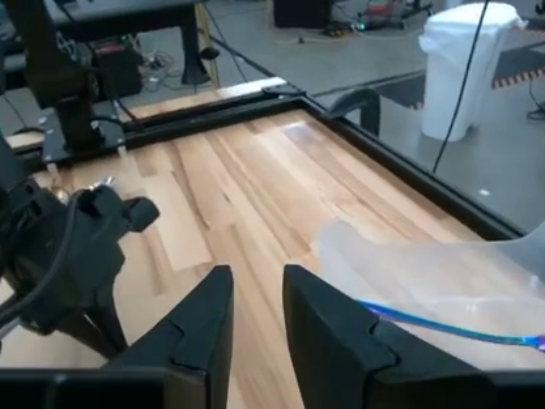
The spot at pixel 165,54 has a depth from the camera of 3.73 m.
Along the camera's viewing axis, the spot at pixel 422,43 is 2.20 m out.
Between the spot at pixel 467,122 and the spot at pixel 90,199, the nearer to the camera turns out to be the spot at pixel 90,199.
The range from the camera to the spot at pixel 370,41 is 4.07 m.
The z-distance from the camera to the spot at pixel 458,163 is 2.17 m.
